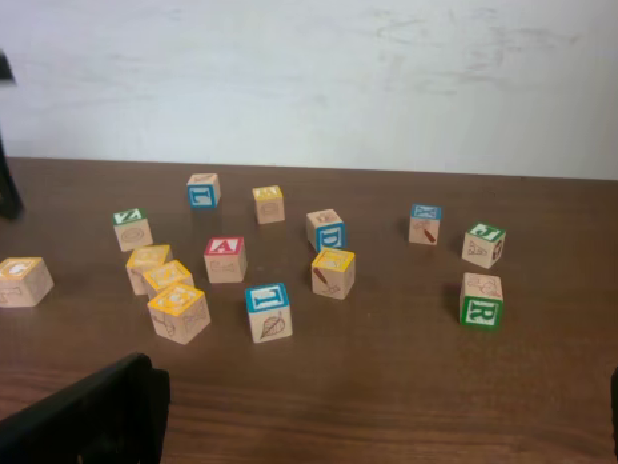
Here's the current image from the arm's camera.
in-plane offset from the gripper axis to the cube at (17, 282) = left by 290mm and down by 120mm
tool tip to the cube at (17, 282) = 387mm
